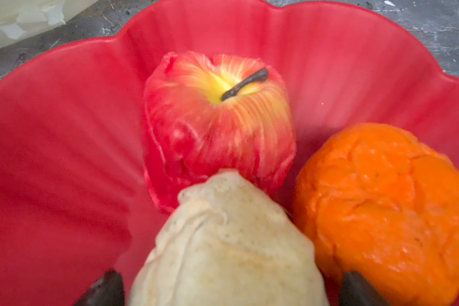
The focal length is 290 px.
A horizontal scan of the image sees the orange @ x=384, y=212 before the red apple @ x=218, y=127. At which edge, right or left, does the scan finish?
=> Left.
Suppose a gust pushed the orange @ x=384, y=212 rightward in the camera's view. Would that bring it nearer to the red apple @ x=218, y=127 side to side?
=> No.
